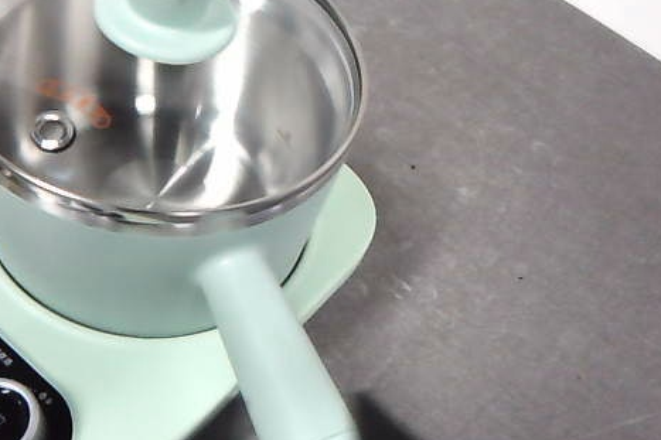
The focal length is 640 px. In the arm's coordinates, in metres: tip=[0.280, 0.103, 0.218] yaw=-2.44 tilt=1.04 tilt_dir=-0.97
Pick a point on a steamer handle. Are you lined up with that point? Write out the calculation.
Steamer handle: pixel (275, 377)
Where the gripper would land if lowered straight down: below the image
Offset right in the image ≈ 0.005 m
Offset up in the image ≈ 0.047 m
Image right, in the arm's axes = (cos(yaw), sin(yaw)) = (cos(-2.44), sin(-2.44)) = (-0.764, -0.645)
Image up, in the arm's axes = (-sin(yaw), cos(yaw)) = (0.645, -0.764)
Move = offset right × image right + offset up × image up = 0.005 × (-0.764, -0.645) + 0.047 × (0.645, -0.764) = (0.026, -0.039) m
Target = tip + move = (0.280, 0.103) + (0.026, -0.039) = (0.306, 0.064) m
Length of the move = √(0.026² + (-0.039)²) = 0.047 m
Lined up (within 0.02 m)? 0.047 ≥ 0.02, so no
